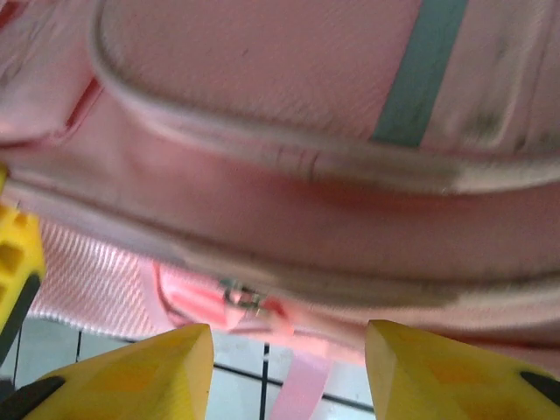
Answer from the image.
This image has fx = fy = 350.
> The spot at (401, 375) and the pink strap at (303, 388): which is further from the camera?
pink strap at (303, 388)
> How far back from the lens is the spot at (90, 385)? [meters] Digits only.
0.063
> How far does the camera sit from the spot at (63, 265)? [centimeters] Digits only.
14.2
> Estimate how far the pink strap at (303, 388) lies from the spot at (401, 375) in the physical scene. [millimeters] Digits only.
173
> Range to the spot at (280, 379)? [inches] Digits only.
9.0
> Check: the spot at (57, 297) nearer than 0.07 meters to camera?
No
